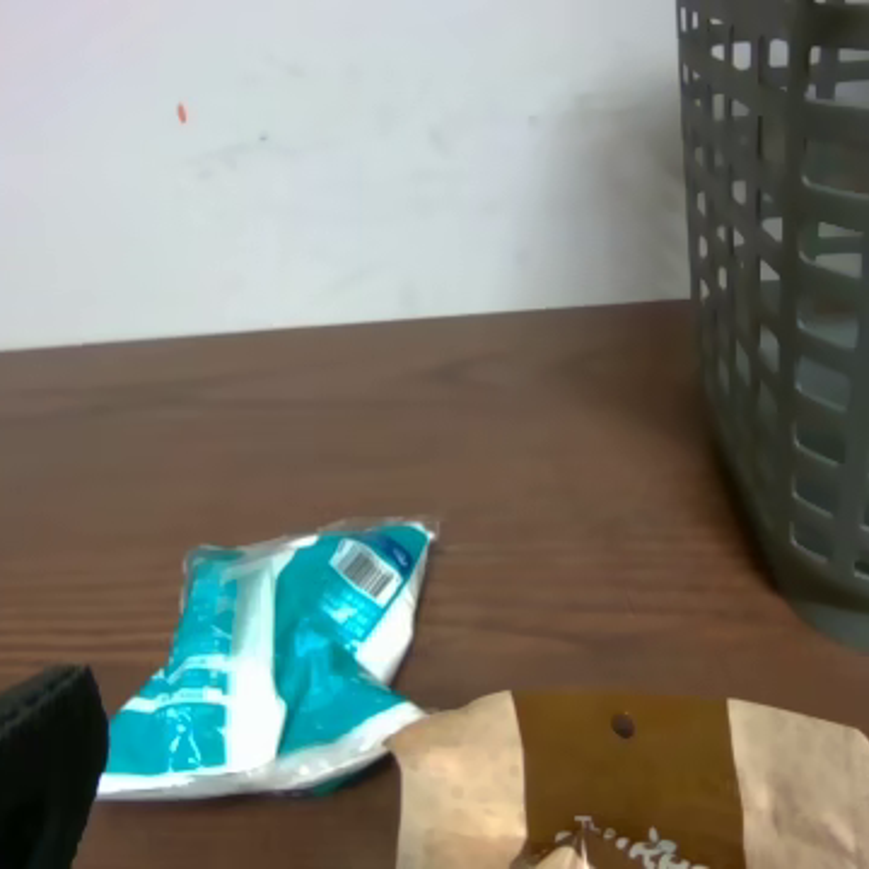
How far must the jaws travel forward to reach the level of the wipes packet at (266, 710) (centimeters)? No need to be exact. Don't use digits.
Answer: Twelve centimetres.
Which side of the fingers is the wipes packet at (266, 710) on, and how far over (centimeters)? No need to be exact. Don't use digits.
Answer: Left: seven centimetres.
